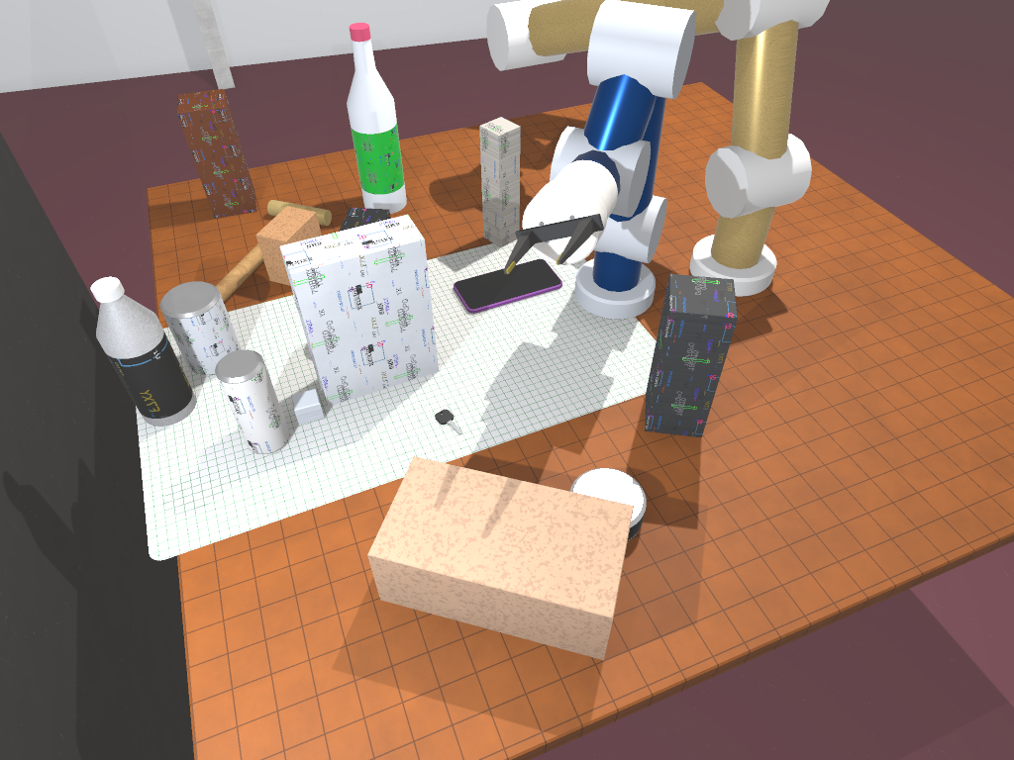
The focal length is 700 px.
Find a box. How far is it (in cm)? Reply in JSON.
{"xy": [503, 555], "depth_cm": 65.7}
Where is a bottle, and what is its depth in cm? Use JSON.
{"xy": [374, 129], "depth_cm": 111.9}
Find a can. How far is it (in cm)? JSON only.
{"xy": [199, 325], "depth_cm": 89.1}
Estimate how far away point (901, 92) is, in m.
3.278
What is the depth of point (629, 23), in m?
0.750
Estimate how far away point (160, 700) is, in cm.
112.4
